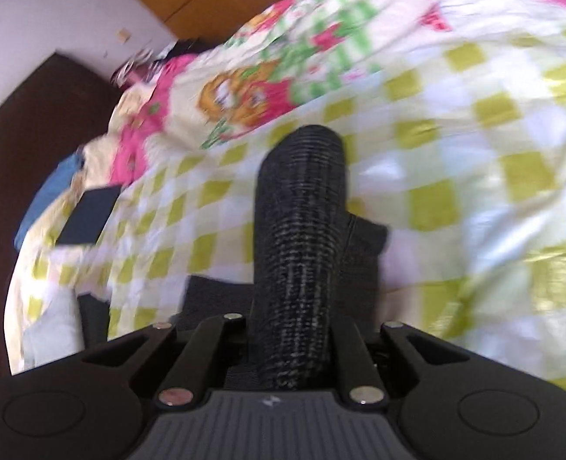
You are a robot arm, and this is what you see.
What distance is the bedspread at (492, 176) from the camera at? Round it.
28 cm
What distance is the blue pillow at (53, 192) from the camera at? Round it.
88 cm
What distance is the surface at (432, 10) from the camera at? Round it.
45 cm
What distance is the surface at (109, 24) from the camera at? Round it.
156 cm
What distance is the surface at (221, 85) from the camera at? Round it.
78 cm
